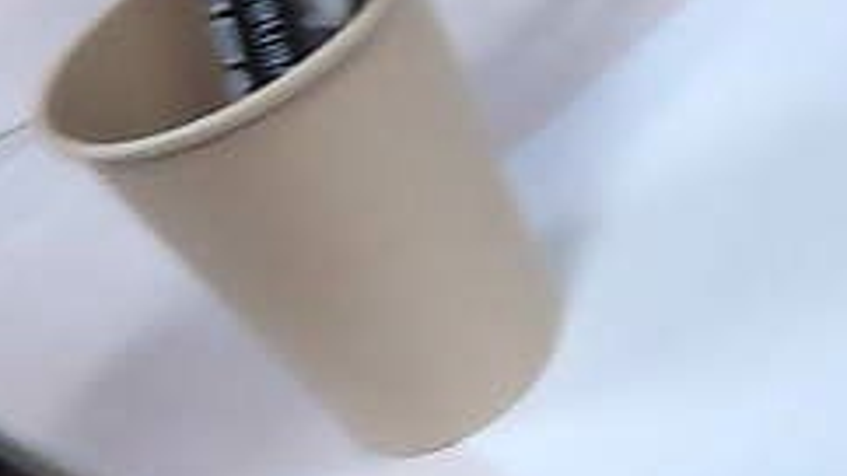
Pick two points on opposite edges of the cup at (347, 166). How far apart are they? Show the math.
Physical span ≈ 6.2 cm
Endpoints: (221, 297), (452, 58)
Span in the image = √((452 − 221)² + (297 − 58)²) = 332 px
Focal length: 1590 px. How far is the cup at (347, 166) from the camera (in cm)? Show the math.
Distance from the camera = focal length × physical span / span in the image = 1590 × 6.2 / 332 = 29.7 cm
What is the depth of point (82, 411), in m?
0.38
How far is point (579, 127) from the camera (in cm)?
38.7
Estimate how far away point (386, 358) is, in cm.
30.2
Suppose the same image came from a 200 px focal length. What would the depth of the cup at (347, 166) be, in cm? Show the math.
Distance from the camera = focal length × physical span / span in the image = 200 × 6.2 / 332 = 3.7 cm
